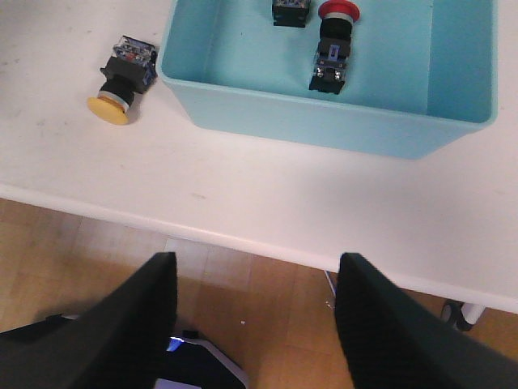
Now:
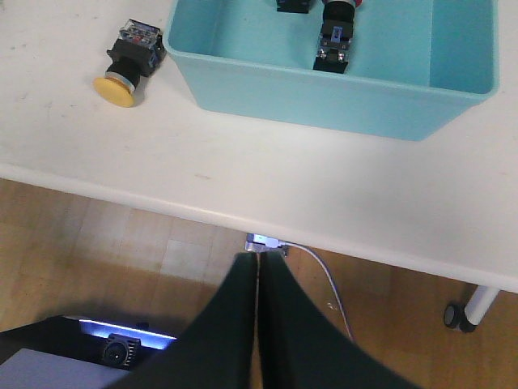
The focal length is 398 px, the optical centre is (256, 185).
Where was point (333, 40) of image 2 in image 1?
[329, 58]
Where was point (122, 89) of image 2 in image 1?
[116, 108]
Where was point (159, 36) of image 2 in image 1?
[153, 52]
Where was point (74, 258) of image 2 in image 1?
[73, 256]
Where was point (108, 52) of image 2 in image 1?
[102, 70]
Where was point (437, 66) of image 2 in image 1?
[435, 84]
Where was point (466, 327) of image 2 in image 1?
[463, 326]
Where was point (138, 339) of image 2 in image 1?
hidden
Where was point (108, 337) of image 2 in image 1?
hidden
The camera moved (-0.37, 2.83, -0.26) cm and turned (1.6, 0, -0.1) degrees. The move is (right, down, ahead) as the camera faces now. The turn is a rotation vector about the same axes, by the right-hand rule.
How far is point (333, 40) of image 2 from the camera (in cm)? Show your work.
Same point in image 1: (329, 58)
Lens distortion: small
Corrected for the turn = (329, 58) rotated by (-1.6, 0, 0.1) degrees = (329, 70)
Parallax in y = 70 − 40 = 30 px
Pixels from centre = 70 − 185 = -115 px
Depth = (focal length × move down − pixels from centre × move ahead) / parallax = (398 × 2.83 − (-115) × (-0.26)) / 30 = (1126.34 − 29.9) / 30 = 1096.44 / 30 = 36.5 cm
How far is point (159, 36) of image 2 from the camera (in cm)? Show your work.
Same point in image 1: (153, 52)
Lens distortion: small
Corrected for the turn = (153, 52) rotated by (-1.6, 0, 0.1) degrees = (154, 64)
Parallax in y = 64 − 36 = 28 px
Pixels from centre = 64 − 185 = -121 px
Depth = (focal length × move down − pixels from centre × move ahead) / parallax = (398 × 2.83 − (-121) × (-0.26)) / 28 = (1126.34 − 31.46) / 28 = 1094.88 / 28 = 39.1 cm
